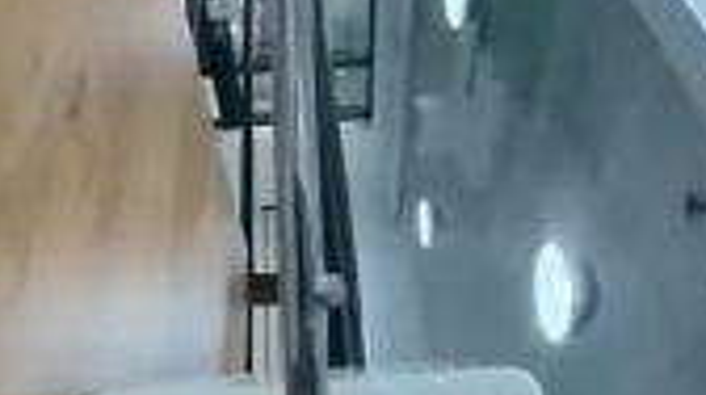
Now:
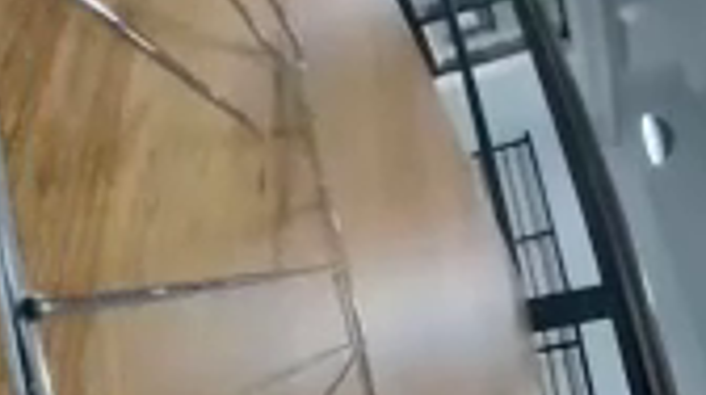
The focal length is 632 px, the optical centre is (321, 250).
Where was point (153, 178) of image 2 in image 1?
out of view
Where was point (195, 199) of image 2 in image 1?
out of view
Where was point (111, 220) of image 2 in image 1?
out of view
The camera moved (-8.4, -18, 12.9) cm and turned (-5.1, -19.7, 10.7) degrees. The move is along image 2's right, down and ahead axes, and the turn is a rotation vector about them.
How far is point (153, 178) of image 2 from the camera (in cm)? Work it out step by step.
Match in image 1: out of view, so can't triangulate
Depth ≈ 15.1 cm
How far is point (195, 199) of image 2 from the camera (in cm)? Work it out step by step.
Match in image 1: out of view, so can't triangulate
Depth ≈ 16.6 cm
